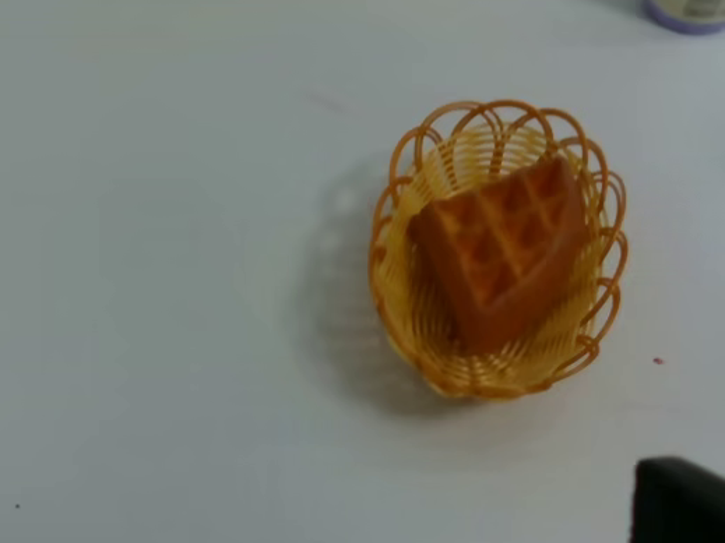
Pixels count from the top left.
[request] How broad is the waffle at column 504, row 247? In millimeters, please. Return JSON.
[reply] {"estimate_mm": 74}
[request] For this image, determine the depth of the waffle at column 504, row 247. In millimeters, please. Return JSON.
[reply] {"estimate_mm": 392}
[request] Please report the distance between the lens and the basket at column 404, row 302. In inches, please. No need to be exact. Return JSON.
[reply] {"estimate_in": 16}
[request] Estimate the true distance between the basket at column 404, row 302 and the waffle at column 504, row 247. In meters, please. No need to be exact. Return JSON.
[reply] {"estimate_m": 0.05}
